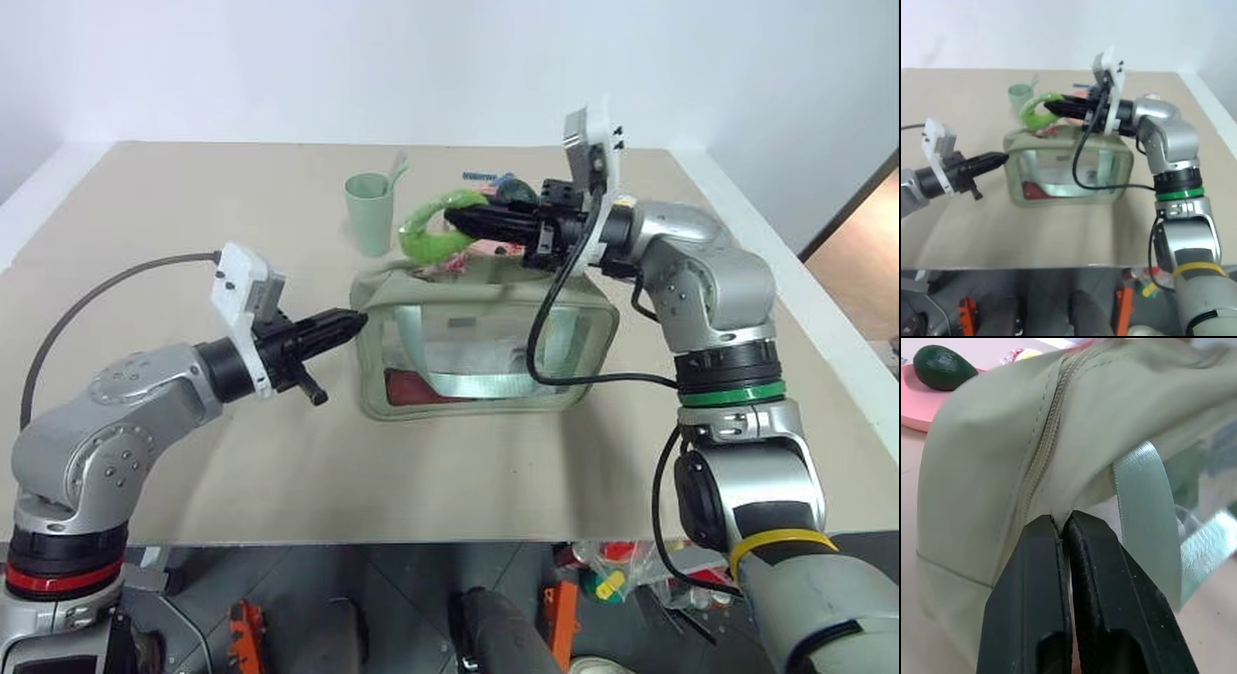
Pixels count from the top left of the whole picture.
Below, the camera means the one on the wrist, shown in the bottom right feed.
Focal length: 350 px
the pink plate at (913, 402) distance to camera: 424 mm
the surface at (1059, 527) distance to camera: 102 mm
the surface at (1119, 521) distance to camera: 116 mm
